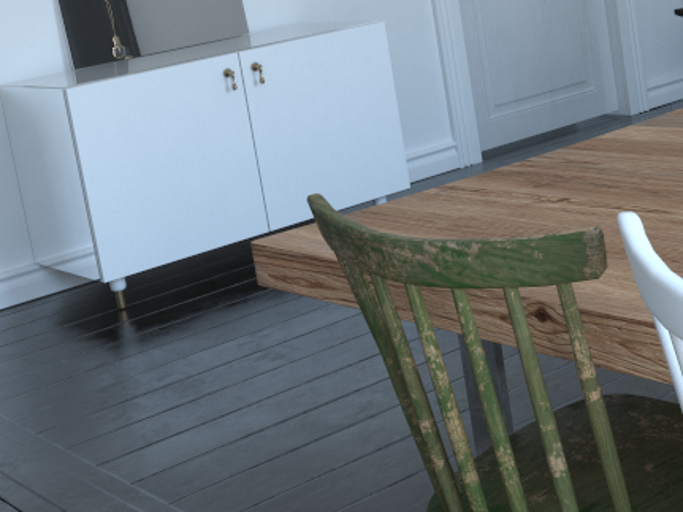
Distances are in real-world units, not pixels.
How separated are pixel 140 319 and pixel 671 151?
103 inches

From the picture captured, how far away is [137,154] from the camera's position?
444cm

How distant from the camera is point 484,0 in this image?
5.93m

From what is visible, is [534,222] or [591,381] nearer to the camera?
[591,381]

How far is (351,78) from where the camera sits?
191 inches

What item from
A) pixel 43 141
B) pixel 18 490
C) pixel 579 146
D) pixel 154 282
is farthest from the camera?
pixel 154 282

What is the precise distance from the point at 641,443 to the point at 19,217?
3.45m

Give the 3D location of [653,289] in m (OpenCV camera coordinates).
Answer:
(0.25, 0.03, 1.13)

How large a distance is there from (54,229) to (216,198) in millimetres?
529

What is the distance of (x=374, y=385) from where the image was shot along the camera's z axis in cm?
345

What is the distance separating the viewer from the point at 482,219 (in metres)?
1.85

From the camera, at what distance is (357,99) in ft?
16.0

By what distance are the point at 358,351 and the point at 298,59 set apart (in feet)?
4.49

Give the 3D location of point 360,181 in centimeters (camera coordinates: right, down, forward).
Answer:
(7, -26, 493)

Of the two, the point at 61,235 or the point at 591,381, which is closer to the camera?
the point at 591,381

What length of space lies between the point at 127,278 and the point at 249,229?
533mm

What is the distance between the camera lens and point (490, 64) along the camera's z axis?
5986 millimetres

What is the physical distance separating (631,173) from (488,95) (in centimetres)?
408

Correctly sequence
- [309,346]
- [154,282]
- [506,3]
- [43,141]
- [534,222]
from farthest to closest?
[506,3], [154,282], [43,141], [309,346], [534,222]

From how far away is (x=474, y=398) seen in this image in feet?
6.74

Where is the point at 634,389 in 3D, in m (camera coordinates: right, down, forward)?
(0.66, 0.30, 3.11)

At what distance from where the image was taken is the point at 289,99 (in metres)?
4.73
